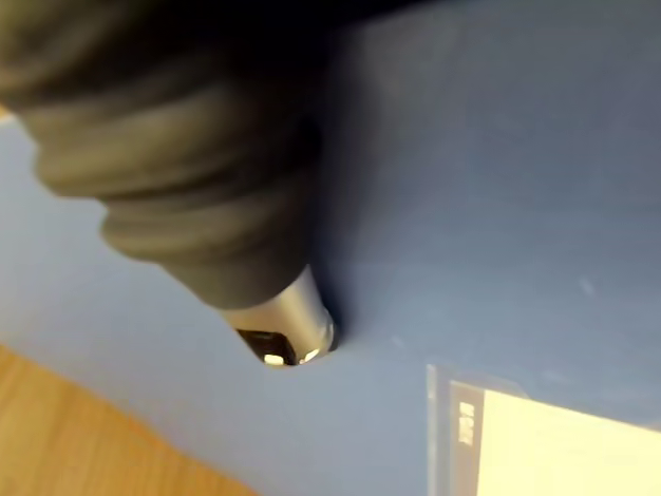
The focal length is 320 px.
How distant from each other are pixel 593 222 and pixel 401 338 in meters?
0.07

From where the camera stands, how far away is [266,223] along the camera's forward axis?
6.9 centimetres

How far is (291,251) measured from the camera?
7.9 cm

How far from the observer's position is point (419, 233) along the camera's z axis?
0.327 ft

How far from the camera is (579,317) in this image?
102 mm

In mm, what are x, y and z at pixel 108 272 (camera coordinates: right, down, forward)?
(-111, 12, 156)

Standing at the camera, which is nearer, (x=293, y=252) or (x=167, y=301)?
(x=293, y=252)

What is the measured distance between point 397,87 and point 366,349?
10.2 cm

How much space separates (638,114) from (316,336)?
0.09 m

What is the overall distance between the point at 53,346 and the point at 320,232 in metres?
0.24

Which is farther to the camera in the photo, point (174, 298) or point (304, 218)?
point (174, 298)

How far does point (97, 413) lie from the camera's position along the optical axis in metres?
0.25

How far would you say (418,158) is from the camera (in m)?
0.09

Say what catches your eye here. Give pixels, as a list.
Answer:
- white label (564, 446)
- blue folder (499, 152)

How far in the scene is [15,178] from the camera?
0.14 m

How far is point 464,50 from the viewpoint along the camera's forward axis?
70mm

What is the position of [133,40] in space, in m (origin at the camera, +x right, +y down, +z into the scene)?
(-0.027, -0.028, 0.044)

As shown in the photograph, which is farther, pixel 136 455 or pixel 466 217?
pixel 136 455
